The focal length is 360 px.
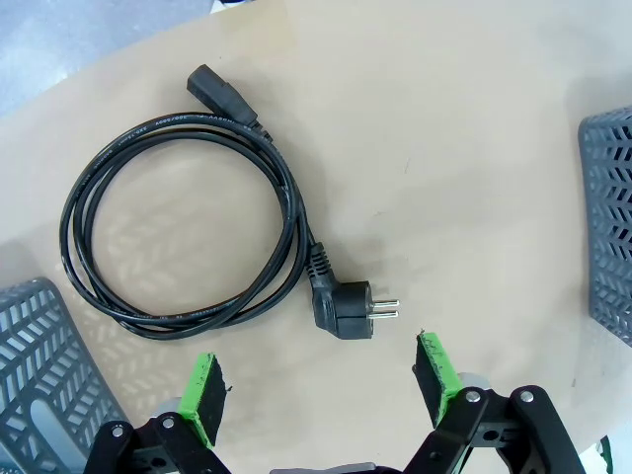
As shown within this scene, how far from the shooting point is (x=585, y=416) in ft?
1.058

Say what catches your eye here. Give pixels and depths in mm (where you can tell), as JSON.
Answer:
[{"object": "cable", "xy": [86, 219]}, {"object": "angled plug", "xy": [345, 305], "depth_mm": 211}, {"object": "straight connector", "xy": [219, 91], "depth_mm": 182}]

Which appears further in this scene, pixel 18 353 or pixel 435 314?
pixel 435 314

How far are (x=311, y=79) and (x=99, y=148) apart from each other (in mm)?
145

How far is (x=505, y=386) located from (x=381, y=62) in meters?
0.294

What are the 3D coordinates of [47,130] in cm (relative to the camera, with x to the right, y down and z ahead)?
(-18.5, -7.7, 19.0)

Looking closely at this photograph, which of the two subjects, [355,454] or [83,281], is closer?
[83,281]

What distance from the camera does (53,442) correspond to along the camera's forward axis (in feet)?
0.488

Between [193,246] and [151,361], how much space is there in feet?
0.323

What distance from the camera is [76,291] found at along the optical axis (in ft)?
0.722

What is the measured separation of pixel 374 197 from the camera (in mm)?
227

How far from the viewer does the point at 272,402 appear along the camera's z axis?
256mm

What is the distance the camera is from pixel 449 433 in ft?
0.256

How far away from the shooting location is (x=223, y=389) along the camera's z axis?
0.127 m

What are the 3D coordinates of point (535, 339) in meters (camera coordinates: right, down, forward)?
(0.200, 0.088, 0.274)

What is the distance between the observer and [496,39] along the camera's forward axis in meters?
0.209

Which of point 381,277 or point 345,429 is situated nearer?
point 381,277

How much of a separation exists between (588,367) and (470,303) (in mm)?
212
